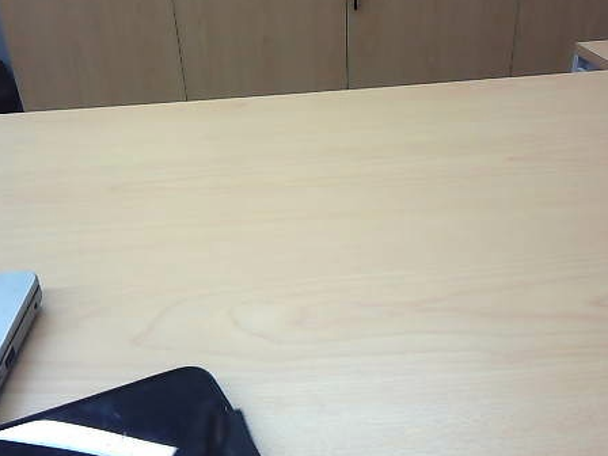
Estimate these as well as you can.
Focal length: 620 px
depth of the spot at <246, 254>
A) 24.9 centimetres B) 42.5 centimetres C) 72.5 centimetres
B)

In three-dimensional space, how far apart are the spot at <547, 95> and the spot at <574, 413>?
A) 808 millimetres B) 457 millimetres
B)

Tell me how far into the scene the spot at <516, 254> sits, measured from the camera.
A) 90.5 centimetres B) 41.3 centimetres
B)

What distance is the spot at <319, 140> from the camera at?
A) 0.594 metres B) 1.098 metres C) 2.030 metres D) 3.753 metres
A)

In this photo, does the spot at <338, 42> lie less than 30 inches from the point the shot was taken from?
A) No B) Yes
A)

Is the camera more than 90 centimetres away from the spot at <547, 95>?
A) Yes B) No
B)

